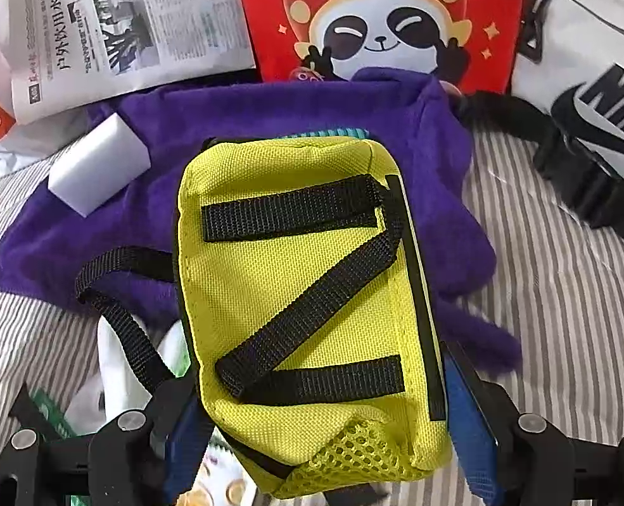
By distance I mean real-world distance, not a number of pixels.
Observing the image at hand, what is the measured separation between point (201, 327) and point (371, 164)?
6.7cm

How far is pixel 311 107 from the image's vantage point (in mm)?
314

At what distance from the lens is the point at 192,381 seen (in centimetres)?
9.1

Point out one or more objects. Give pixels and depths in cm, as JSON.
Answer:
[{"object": "white sponge block", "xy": [99, 169], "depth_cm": 27.9}, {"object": "yellow pouch", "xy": [305, 295], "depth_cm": 10.1}]

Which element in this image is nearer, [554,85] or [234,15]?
[554,85]

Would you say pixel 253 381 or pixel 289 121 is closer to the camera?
pixel 253 381

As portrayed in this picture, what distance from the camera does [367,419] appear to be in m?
0.086

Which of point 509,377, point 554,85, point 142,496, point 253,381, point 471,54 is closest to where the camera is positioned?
point 142,496

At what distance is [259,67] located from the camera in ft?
1.084

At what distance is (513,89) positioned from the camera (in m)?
0.280

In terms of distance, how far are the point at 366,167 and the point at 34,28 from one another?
0.414 metres

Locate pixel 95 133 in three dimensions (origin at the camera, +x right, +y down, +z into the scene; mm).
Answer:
(-177, -96, 271)

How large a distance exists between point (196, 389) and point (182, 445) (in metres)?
0.017

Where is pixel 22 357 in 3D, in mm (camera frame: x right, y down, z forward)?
(-233, 85, 241)

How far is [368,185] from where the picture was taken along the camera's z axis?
11.3 cm

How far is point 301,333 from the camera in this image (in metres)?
0.097

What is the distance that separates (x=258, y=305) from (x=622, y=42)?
28.3 cm

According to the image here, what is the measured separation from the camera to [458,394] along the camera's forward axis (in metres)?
0.087
